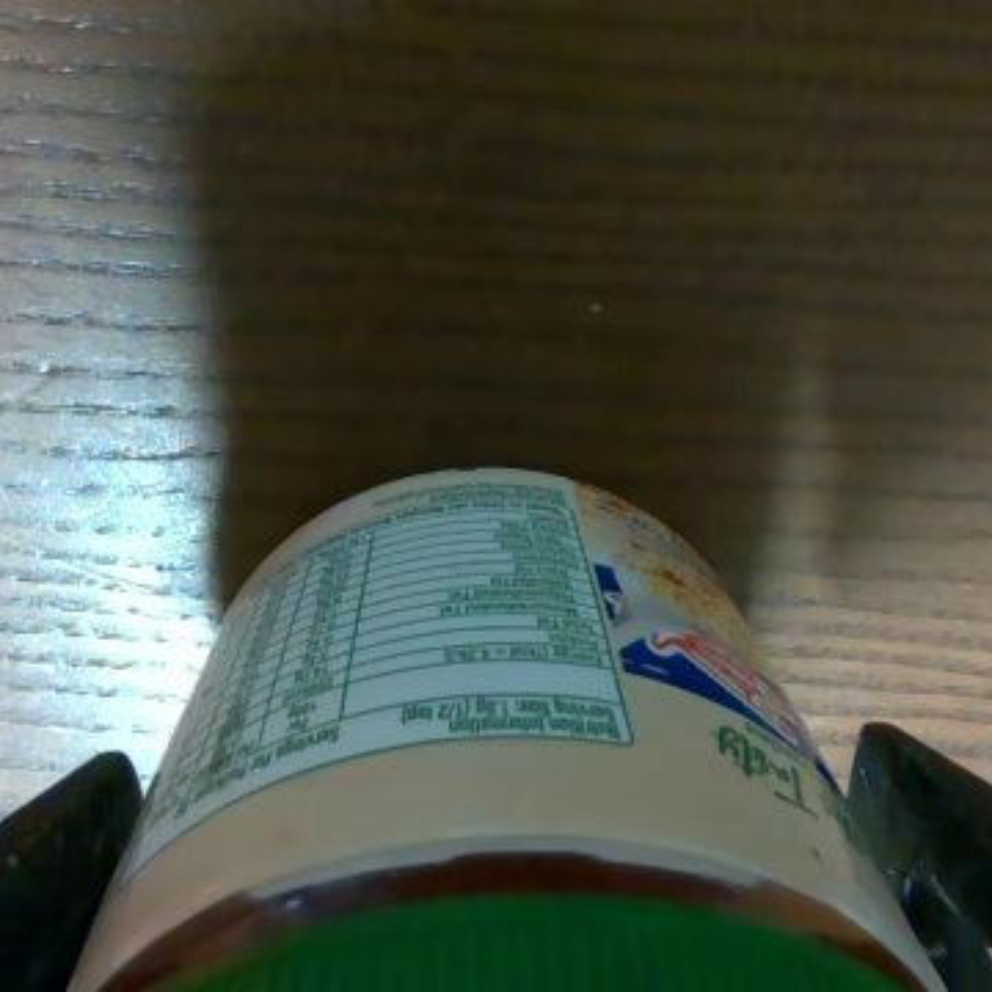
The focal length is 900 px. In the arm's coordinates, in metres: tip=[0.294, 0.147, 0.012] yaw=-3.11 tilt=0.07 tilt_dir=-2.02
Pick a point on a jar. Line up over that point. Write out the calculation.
Jar: pixel (494, 794)
Going straight down, the gripper lands at: (471, 692)
Error right in the image ≈ 0.001 m
Error up in the image ≈ 0.027 m (as if seen from straight overhead; perspective puts the point's pixel below the landing spot)
Image right, in the arm's axes = (cos(yaw), sin(yaw)) = (cos(-3.11), sin(-3.11)) = (-1.000, -0.032)
Image up, in the arm's axes = (-sin(yaw), cos(yaw)) = (0.032, -1.000)
Move = error right × image right + error up × image up = 0.001 × (-1.000, -0.032) + 0.027 × (0.032, -1.000) = (0.000, -0.027) m
New position = tip + move = (0.294, 0.147) + (0.000, -0.027) = (0.294, 0.120) m
Length of the move = √(0.000² + (-0.027)²) = 0.027 m
Lined up before the move (within 0.02 m)? 0.027 ≥ 0.02, so no
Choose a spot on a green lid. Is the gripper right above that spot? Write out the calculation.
Green lid: pixel (489, 941)
Going straight down, the gripper lands at: (471, 692)
Error right in the image ≈ 0.001 m
Error up in the image ≈ 0.022 m (as if seen from straight overhead; perspective puts the point's pixel below the landing spot)
Image right, in the arm's axes = (cos(yaw), sin(yaw)) = (cos(-3.11), sin(-3.11)) = (-1.000, -0.032)
Image up, in the arm's axes = (-sin(yaw), cos(yaw)) = (0.032, -1.000)
Move = error right × image right + error up × image up = 0.001 × (-1.000, -0.032) + 0.022 × (0.032, -1.000) = (0.000, -0.022) m
New position = tip + move = (0.294, 0.147) + (0.000, -0.022) = (0.294, 0.125) m
Length of the move = √(0.000² + (-0.022)²) = 0.022 m
Lined up (within 0.02 m)? 0.022 ≥ 0.02, so no
